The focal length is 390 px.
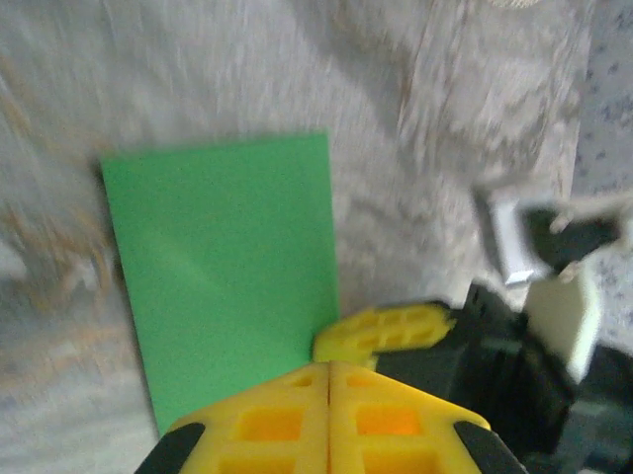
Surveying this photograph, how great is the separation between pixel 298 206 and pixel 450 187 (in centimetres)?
14.0

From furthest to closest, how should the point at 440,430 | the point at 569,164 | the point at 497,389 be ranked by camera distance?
the point at 569,164 > the point at 497,389 > the point at 440,430

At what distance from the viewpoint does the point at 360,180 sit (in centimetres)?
19.9

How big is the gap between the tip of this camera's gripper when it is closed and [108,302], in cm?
7.6

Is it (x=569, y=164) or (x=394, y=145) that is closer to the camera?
(x=394, y=145)

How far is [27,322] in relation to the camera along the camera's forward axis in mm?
107

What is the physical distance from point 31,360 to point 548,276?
0.178m

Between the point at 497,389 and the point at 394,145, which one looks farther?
the point at 394,145

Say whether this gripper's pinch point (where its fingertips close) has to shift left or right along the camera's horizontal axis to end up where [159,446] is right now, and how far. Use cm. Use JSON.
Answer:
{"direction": "left", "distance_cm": 2.5}

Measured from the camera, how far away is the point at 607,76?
52.4 cm

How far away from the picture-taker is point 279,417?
0.071 metres

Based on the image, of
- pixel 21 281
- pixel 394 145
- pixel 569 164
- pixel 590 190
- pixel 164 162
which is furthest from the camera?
pixel 590 190

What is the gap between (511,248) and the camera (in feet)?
0.499

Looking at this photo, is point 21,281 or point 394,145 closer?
point 21,281

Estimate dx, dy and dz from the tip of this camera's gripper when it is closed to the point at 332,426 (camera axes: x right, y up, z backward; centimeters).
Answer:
(0.1, 0.5, 3.1)

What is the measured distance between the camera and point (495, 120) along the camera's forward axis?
0.994 ft

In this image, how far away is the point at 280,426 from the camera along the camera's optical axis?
0.071m

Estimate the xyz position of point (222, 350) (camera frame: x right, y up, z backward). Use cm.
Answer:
(-4.0, -4.5, -15.5)

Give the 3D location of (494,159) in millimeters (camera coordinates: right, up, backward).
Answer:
(140, 63, -313)

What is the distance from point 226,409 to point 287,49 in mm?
137

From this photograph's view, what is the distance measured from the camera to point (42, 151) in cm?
10.3

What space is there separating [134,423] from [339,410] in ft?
0.334

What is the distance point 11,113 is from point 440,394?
171 mm

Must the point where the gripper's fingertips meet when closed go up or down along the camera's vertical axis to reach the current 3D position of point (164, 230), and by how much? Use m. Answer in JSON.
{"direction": "up", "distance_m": 0.037}

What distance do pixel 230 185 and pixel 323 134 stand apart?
53 mm

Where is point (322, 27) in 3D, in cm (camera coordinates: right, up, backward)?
(0.1, 9.1, -16.6)

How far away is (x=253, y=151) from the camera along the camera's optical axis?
0.151 m
